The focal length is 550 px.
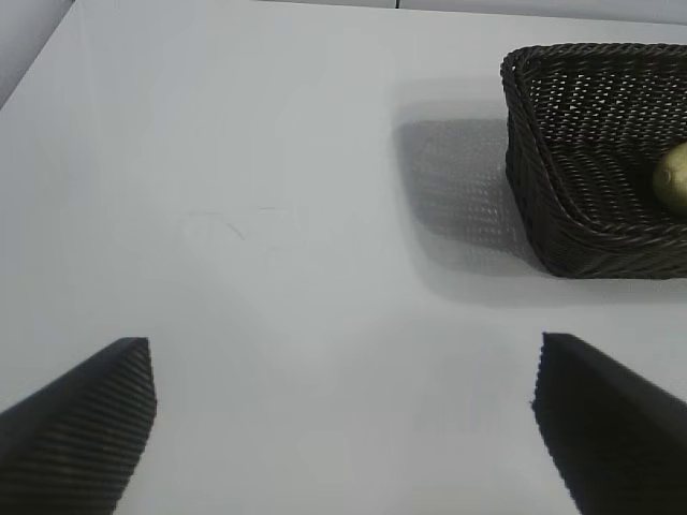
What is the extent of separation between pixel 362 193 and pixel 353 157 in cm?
4.6

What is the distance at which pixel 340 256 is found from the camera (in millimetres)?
438

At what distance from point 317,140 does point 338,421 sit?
0.27 metres

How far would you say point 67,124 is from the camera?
511 millimetres

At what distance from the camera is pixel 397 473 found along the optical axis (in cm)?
33.8

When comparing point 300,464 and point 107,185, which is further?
point 107,185

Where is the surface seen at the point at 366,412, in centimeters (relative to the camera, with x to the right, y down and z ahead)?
(1.1, 11.0, 36.0)

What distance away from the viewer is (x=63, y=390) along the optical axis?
0.306 feet

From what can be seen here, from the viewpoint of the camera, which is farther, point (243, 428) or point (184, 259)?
point (184, 259)

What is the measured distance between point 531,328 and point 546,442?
0.30m

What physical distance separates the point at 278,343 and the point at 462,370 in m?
0.13

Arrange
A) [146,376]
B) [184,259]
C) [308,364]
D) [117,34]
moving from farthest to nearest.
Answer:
[117,34], [184,259], [308,364], [146,376]

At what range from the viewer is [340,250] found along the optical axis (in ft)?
1.45

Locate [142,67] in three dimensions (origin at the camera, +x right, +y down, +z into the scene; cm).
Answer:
(-21.2, -18.1, 57.0)

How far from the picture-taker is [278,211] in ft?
1.52

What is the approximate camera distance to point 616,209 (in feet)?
1.55

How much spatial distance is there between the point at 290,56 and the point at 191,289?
305 mm

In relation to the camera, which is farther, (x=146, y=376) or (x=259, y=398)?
(x=259, y=398)

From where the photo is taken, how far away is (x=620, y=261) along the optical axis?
0.40 metres

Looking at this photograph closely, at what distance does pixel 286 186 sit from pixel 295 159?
0.114 ft

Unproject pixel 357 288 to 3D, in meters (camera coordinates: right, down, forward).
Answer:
(0.006, 0.034, 0.421)

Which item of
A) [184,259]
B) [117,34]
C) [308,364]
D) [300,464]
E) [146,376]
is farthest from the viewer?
[117,34]

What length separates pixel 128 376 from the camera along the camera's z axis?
0.354 feet
